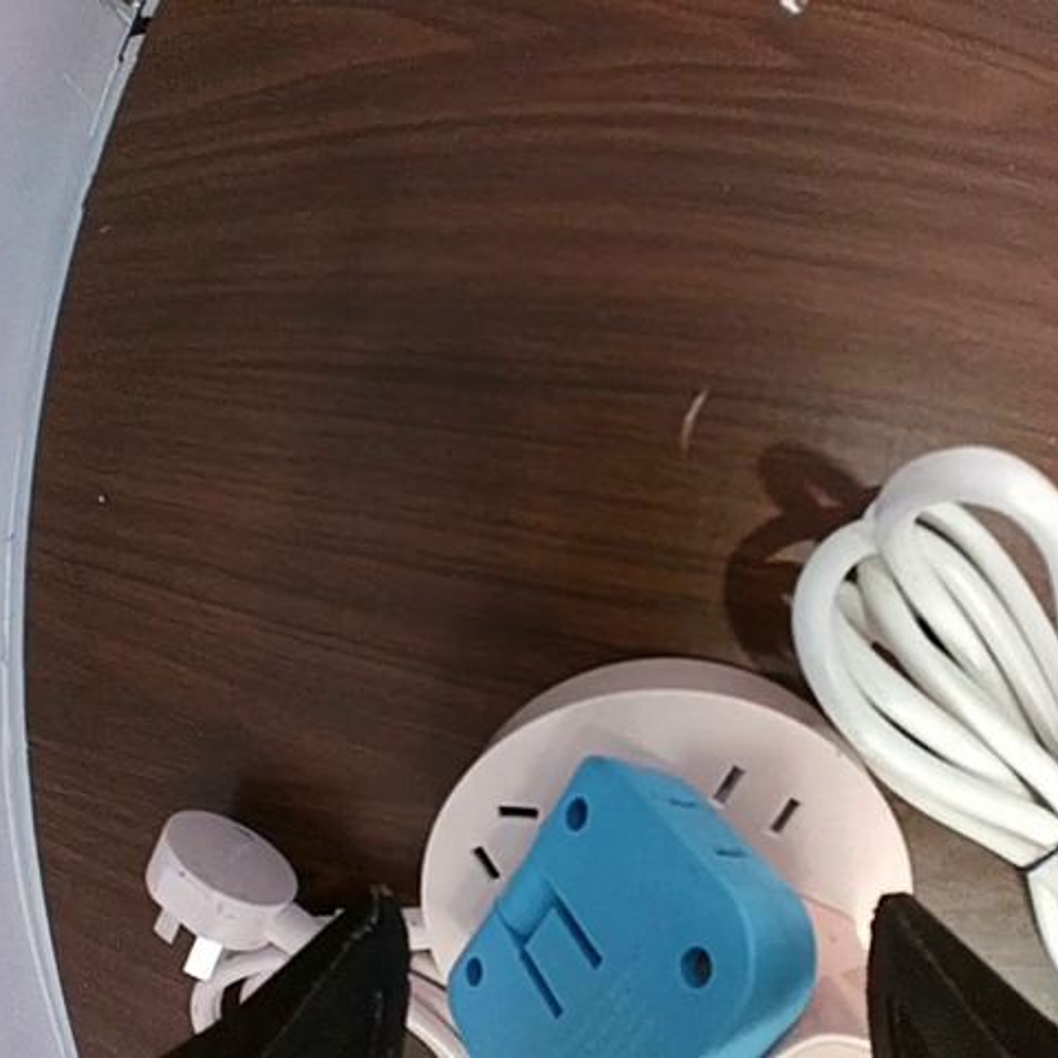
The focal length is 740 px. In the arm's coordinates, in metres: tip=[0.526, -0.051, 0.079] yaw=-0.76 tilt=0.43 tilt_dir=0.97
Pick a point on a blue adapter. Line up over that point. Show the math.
Blue adapter: pixel (642, 937)
Going straight down, the gripper lands at: (642, 904)
Offset right in the image ≈ 0.001 m
Offset up in the image ≈ -0.005 m
Image right, in the arm's axes = (cos(yaw), sin(yaw)) = (cos(-0.76), sin(-0.76)) = (0.725, -0.689)
Image up, in the arm's axes = (-sin(yaw), cos(yaw)) = (0.689, 0.725)
Move = offset right × image right + offset up × image up = 0.001 × (0.725, -0.689) + (-0.005) × (0.689, 0.725) = (-0.003, -0.004) m
New position = tip + move = (0.526, -0.051) + (-0.003, -0.004) = (0.523, -0.055) m
Distance to move = √((-0.003)² + (-0.004)²) = 0.005 m
Lined up to begin with (within 0.02 m)? 0.005 < 0.02, so yes
